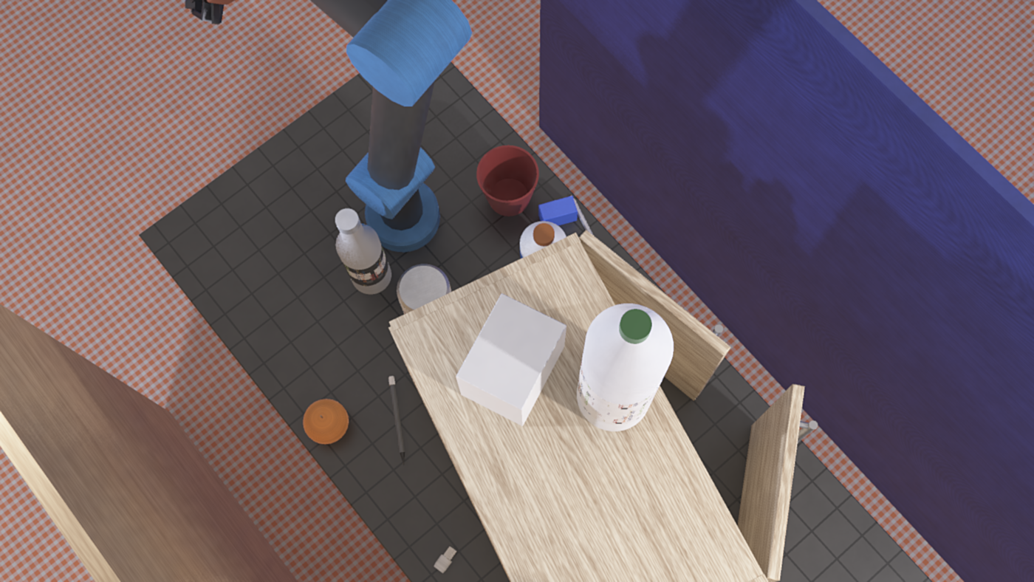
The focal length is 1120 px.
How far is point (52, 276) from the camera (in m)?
2.45
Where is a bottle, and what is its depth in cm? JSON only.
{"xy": [362, 253], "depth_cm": 151.8}
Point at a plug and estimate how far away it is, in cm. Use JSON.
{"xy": [444, 560], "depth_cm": 153.6}
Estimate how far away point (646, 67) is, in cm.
185.9
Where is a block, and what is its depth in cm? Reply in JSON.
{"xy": [558, 211], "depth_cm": 165.8}
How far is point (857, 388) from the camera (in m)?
2.02
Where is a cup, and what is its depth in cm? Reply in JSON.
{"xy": [507, 179], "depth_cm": 171.3}
